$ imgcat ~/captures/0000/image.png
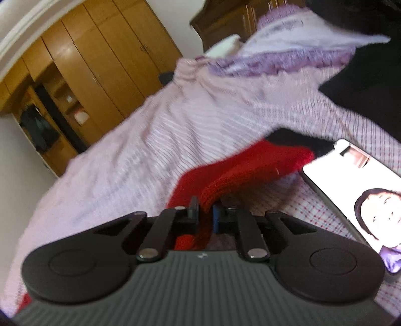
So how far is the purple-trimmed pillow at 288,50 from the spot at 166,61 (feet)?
I get 7.6ft.

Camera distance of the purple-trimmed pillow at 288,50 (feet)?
Maybe 1.3ft.

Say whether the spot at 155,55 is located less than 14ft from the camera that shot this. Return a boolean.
true

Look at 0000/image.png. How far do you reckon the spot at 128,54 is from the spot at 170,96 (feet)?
Approximately 6.2ft.

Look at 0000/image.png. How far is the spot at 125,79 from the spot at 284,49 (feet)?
Straight line: 7.6ft.

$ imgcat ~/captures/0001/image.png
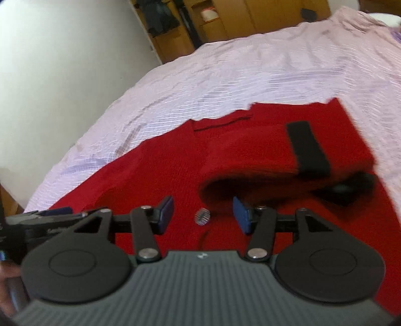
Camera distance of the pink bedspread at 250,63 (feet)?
About 2.0ft from the camera.

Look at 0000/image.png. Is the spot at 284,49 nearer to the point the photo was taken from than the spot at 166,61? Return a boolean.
true

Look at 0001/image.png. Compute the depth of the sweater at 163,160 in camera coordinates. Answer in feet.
It's about 1.1ft away.

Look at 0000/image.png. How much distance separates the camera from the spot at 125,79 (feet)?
7.2ft, roughly.

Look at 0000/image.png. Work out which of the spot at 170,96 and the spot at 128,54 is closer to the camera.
It looks like the spot at 170,96 is nearer.

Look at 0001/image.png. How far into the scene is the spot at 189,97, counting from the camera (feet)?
The camera is 1.8ft from the spot at 189,97.

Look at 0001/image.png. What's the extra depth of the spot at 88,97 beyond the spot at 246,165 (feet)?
by 5.1ft

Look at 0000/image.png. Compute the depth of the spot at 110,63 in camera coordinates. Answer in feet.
6.7ft, roughly.

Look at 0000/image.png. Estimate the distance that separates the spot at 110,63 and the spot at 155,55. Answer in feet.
I get 2.1ft.

